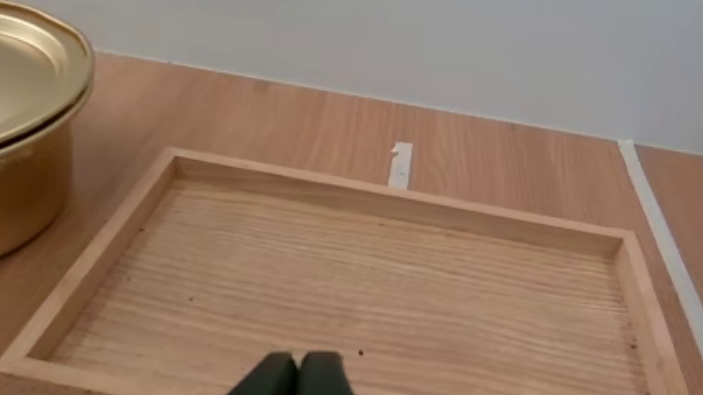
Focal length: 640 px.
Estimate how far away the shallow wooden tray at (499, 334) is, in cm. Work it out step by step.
Actual span ~ 25.9 cm
Edges: (64, 277), (687, 394)
Apparent span = sqrt((687 - 64)**2 + (394 - 277)**2) = 634 px
Distance from the camera = focal length * actual span / apparent span = 640 * 25.9 / 634 = 26.1 cm
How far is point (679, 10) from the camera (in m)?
0.421
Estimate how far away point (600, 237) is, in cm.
34.0
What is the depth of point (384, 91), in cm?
48.0
